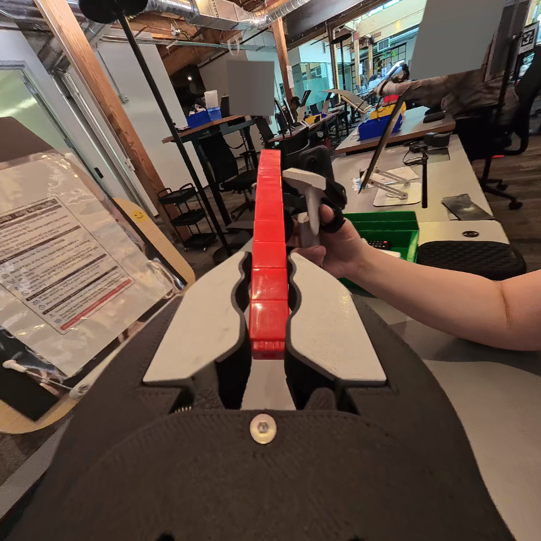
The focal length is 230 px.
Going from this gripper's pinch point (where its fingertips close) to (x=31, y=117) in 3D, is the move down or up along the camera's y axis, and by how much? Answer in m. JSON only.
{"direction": "up", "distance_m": 2.057}

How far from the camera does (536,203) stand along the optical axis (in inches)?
68.46

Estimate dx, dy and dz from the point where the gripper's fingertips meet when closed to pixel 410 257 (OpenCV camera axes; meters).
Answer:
(0.306, -0.020, 0.351)

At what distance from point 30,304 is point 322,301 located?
1.382 feet

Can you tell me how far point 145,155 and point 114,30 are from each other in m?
2.995

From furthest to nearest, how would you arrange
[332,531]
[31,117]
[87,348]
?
[31,117], [87,348], [332,531]

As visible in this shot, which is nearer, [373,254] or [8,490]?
[373,254]

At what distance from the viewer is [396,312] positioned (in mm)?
451

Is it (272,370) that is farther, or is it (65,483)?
(272,370)

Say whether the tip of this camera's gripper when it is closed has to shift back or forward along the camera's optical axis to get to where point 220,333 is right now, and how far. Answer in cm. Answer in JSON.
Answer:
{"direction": "back", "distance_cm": 6.8}

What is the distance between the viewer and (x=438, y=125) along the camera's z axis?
1508 mm

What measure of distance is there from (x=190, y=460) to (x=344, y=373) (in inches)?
1.69

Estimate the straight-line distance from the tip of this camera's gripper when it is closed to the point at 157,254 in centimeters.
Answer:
38.5

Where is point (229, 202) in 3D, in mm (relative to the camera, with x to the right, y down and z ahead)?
(-776, -1285, 4269)

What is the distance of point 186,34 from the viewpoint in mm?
4280

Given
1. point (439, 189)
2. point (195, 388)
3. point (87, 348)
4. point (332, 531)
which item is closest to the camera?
point (332, 531)

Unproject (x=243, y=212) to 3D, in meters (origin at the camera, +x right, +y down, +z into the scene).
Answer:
(-0.401, -0.868, 3.386)

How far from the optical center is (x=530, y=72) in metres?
1.411

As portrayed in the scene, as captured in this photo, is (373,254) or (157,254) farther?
(157,254)

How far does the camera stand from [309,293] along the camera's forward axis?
0.311ft

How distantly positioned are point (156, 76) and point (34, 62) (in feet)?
7.983

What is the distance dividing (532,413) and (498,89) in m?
1.925

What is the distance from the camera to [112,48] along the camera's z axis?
4002mm

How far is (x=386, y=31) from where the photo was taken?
4.787 m

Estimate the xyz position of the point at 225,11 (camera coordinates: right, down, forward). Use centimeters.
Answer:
(-78.0, -449.9, 394.1)

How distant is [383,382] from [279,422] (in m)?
0.032

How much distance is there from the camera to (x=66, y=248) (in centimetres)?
35.4
